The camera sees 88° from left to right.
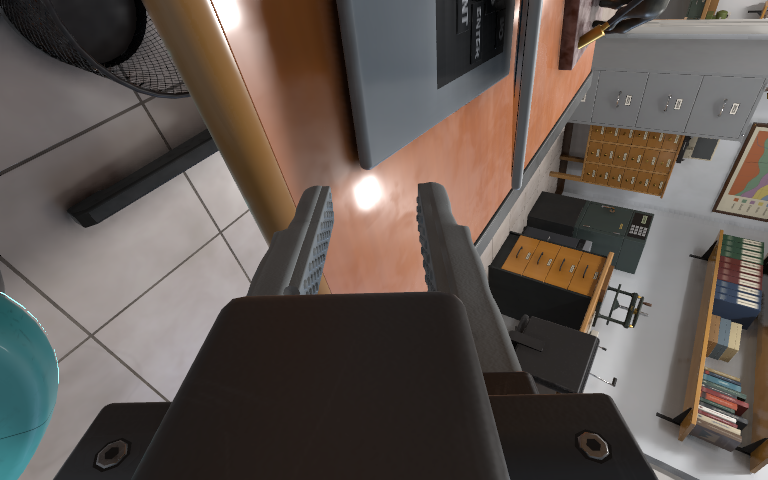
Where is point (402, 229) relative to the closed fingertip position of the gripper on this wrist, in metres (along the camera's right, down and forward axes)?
(0.020, 0.007, 0.170)

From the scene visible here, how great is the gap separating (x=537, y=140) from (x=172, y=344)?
98.5cm

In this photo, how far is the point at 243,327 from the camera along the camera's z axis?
0.046m

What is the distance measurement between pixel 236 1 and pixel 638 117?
3635 millimetres

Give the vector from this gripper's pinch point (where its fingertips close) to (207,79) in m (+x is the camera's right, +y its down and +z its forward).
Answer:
(-0.073, -0.054, 0.005)

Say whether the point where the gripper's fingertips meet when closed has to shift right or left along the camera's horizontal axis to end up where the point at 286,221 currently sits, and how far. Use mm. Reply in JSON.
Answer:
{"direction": "left", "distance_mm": 52}

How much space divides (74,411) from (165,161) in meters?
0.588

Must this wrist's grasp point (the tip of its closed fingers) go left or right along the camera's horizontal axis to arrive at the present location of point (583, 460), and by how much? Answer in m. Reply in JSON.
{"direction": "right", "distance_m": 0.031}

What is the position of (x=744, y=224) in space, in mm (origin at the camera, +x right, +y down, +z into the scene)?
(3373, -145, 3724)

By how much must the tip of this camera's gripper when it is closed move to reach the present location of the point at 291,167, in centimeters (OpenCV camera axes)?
(-4.7, -2.4, 4.9)

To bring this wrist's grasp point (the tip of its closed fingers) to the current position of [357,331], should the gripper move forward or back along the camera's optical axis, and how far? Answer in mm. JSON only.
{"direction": "back", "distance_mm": 123}

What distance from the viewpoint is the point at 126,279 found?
2.924 feet

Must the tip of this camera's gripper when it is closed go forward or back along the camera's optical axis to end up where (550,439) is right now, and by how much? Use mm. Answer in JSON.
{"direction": "back", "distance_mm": 112}

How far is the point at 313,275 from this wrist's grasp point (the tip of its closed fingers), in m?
0.057

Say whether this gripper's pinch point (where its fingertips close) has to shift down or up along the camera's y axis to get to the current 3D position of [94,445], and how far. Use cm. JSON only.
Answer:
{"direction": "down", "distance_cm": 4.6}

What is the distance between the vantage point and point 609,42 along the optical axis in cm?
330.5

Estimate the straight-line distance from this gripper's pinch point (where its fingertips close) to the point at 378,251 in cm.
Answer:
15.0

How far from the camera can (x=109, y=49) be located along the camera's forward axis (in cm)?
74.6

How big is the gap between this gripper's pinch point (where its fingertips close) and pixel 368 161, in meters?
0.093

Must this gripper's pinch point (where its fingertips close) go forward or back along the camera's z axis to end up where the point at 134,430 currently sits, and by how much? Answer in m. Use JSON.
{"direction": "back", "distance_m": 0.108}
